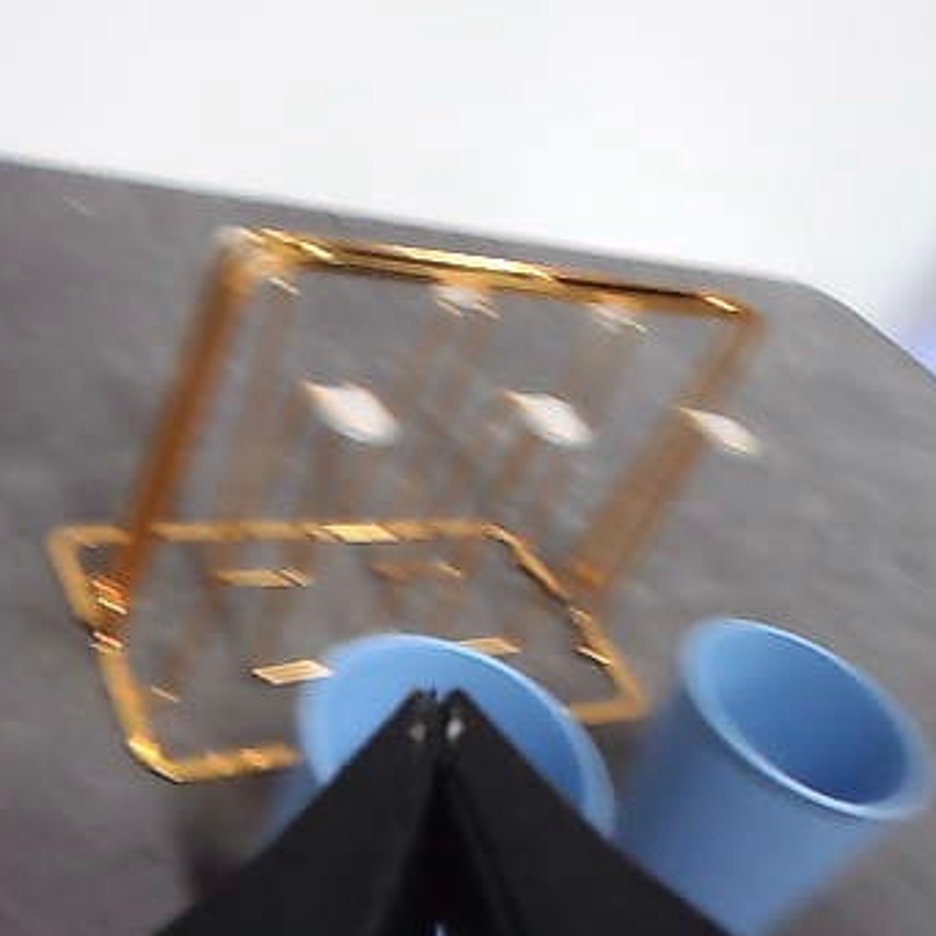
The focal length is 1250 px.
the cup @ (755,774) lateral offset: right 3.7 inches
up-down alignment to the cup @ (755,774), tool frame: down 5.5 inches
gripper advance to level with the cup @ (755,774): 8.0 inches
